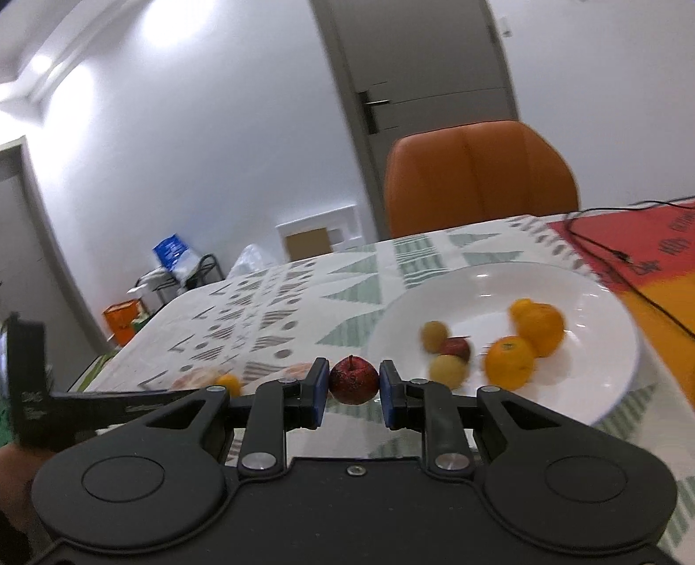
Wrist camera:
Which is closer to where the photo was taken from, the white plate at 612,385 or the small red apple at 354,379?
small red apple
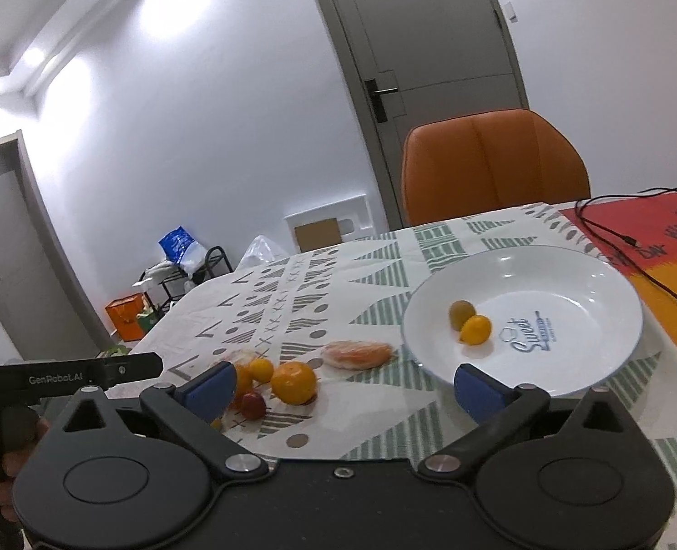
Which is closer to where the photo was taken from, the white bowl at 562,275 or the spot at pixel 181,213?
white bowl at 562,275
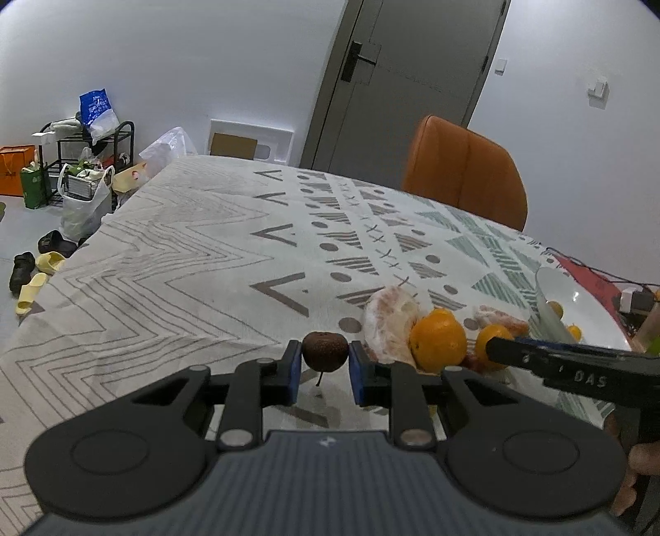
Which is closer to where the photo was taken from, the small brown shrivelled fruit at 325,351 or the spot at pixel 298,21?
small brown shrivelled fruit at 325,351
